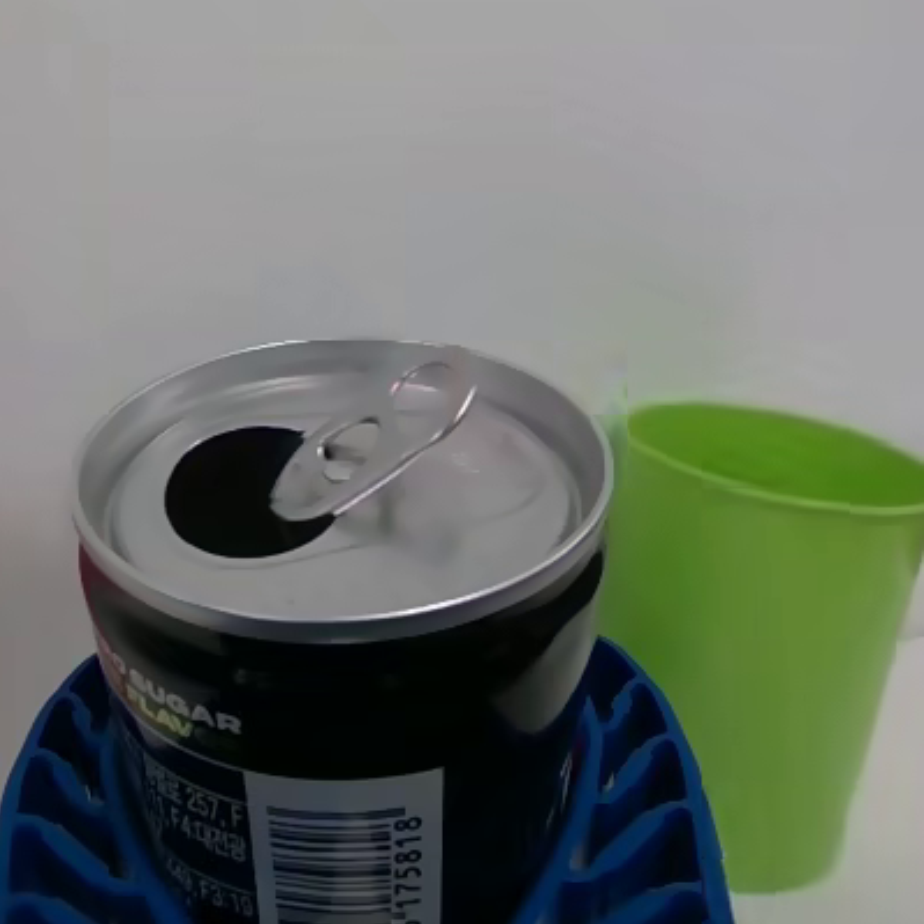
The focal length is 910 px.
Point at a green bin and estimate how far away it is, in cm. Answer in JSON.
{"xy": [774, 596], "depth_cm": 43.4}
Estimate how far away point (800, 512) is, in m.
0.42
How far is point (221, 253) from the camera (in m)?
0.42
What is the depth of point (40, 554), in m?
0.42
